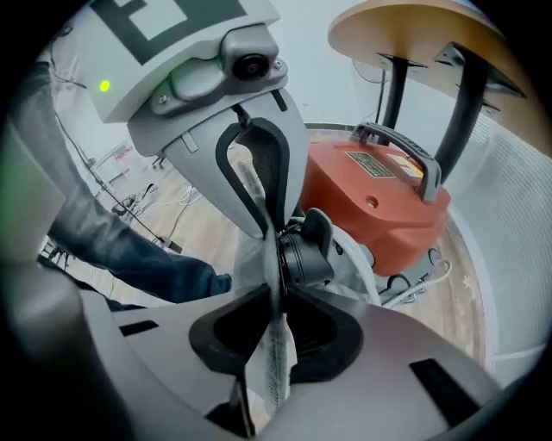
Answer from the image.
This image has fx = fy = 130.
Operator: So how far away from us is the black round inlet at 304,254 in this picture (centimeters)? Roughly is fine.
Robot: Roughly 12 centimeters.
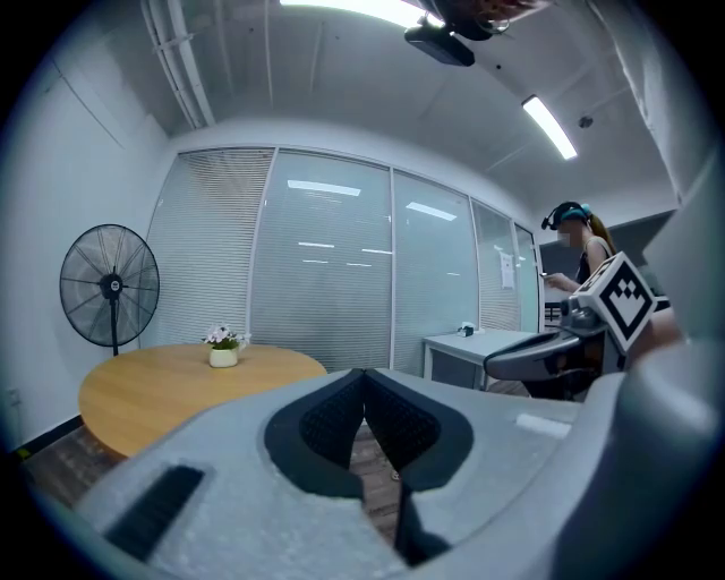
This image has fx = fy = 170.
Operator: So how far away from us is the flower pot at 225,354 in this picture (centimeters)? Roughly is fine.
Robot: Roughly 59 centimeters.
